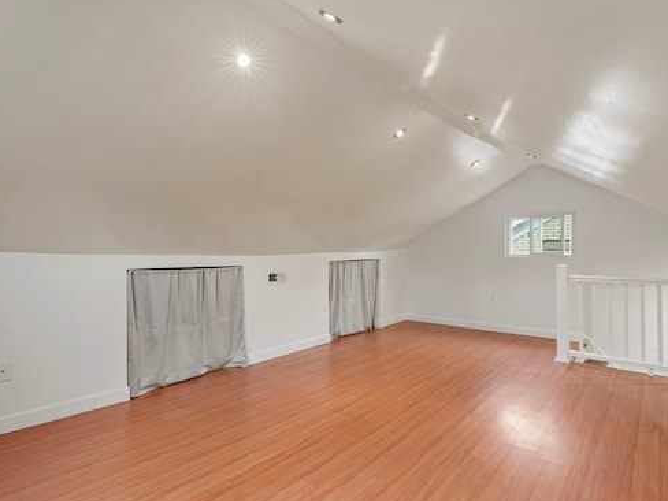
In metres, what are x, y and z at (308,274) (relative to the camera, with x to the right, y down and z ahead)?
(-0.32, 0.32, 5.18)

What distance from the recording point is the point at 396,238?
6.18 m

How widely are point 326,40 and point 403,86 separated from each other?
757 mm

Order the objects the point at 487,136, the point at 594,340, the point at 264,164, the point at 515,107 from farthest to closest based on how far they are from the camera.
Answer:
the point at 594,340 > the point at 487,136 > the point at 264,164 > the point at 515,107

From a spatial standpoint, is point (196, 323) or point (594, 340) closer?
point (196, 323)

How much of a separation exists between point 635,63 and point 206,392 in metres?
3.70

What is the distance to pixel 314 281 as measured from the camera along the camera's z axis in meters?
5.25

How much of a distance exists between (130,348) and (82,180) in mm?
1613

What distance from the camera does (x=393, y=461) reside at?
2.38 meters

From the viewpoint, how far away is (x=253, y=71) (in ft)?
7.66

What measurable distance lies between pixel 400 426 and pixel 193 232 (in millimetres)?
2386

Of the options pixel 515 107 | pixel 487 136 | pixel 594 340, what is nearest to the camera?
pixel 515 107

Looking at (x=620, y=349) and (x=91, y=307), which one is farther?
(x=620, y=349)

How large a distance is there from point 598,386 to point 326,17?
387cm

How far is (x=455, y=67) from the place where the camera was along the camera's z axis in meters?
1.74

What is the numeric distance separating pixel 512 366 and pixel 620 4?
4.19m

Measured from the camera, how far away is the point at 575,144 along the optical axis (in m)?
2.42

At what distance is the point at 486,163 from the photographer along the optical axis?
16.0 feet

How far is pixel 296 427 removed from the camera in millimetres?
2867

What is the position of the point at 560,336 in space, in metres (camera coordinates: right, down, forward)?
(2.56, 0.97, 4.35)

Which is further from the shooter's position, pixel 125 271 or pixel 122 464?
pixel 125 271

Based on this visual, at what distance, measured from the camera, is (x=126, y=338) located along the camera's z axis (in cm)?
345

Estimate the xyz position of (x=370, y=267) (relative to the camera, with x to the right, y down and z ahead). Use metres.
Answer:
(0.58, 0.27, 6.12)
